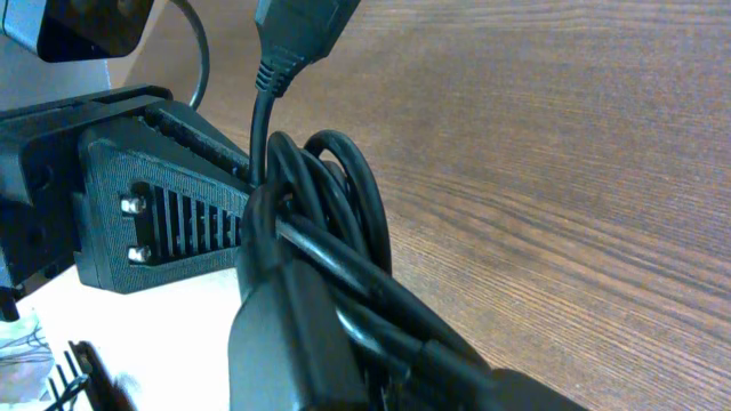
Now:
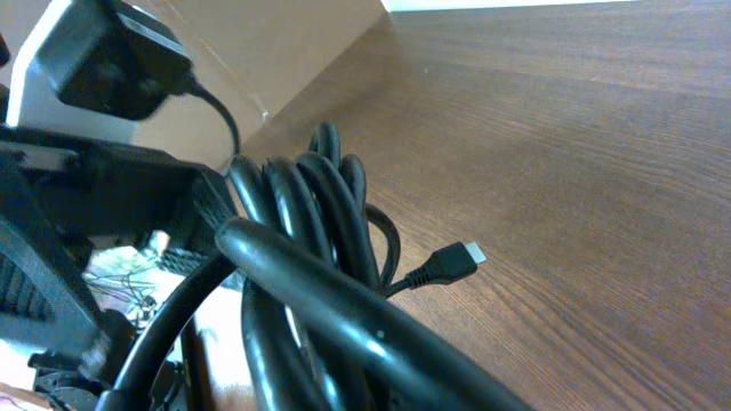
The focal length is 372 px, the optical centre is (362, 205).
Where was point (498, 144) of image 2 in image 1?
[385, 42]
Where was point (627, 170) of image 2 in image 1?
[536, 25]
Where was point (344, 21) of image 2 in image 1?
out of view
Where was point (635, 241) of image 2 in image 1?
[571, 103]
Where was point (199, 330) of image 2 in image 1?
[114, 379]
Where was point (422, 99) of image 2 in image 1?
hidden
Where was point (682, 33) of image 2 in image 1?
out of view
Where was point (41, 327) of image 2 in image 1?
moved
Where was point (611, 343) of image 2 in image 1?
[581, 227]
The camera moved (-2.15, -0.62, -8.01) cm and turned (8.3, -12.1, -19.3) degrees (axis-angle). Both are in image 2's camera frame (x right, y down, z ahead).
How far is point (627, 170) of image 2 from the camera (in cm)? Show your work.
In image 1: (536, 25)
Lens distortion: small
Corrected for the turn = (536, 25) rotated by (-8.3, 12.1, 19.3) degrees = (679, 152)
Disparity in x = 679 - 627 = 52 px
Pixels from centre = 679 - 362 = 317 px
Depth = (focal length × move right - pixels from centre × move ahead) / disparity = (372 × (-2.15) - 317 × (-8.01)) / 52 = (-799.8 - (-2539.17)) / 52 = 1739.37 / 52 = 33.4 cm
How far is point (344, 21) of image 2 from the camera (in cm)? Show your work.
In image 1: out of view, so can't triangulate
Depth by eye ≈ 92.1 cm
